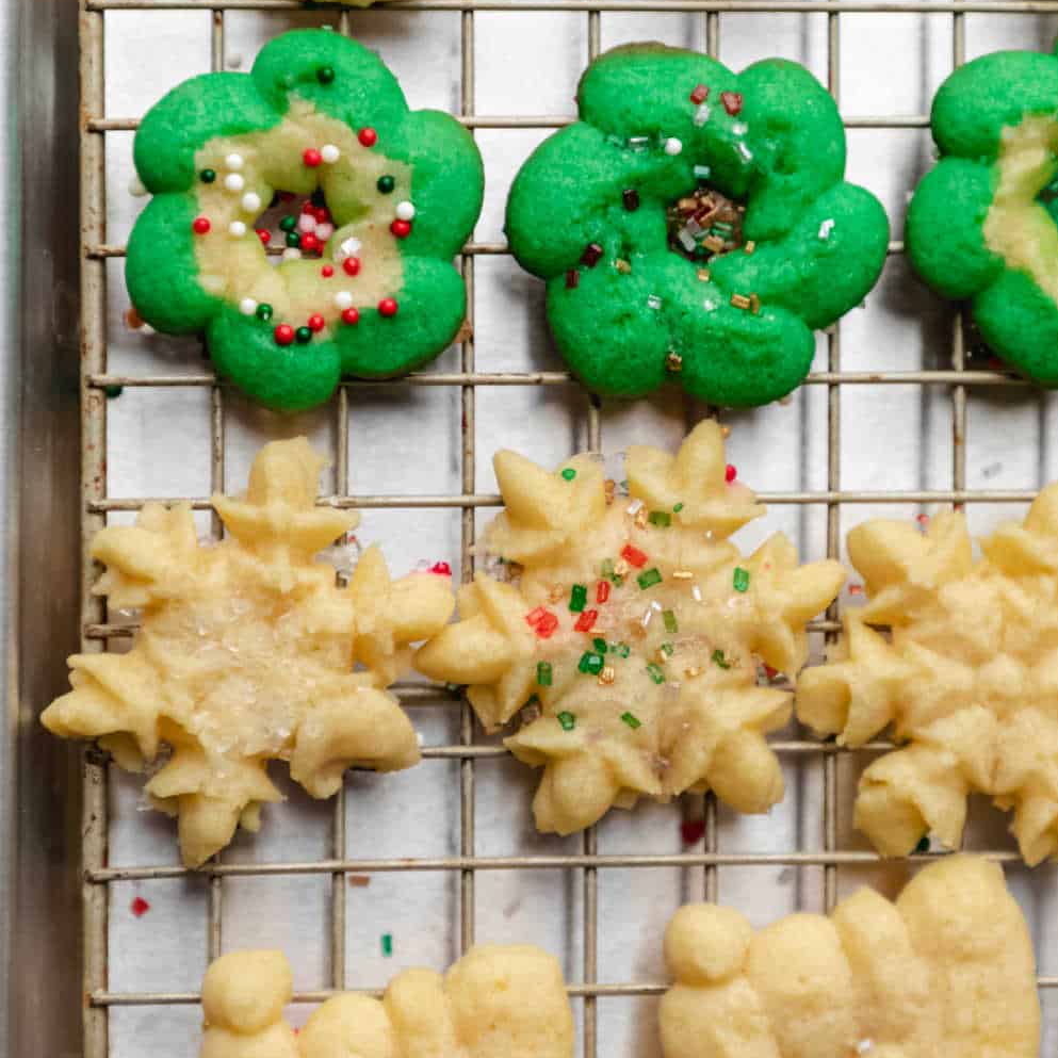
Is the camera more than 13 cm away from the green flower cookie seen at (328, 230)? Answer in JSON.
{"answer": true}
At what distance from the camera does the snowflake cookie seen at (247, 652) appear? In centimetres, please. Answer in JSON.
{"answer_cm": 28}
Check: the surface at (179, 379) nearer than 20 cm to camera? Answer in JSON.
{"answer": false}
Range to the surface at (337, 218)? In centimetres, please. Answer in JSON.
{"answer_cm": 29}
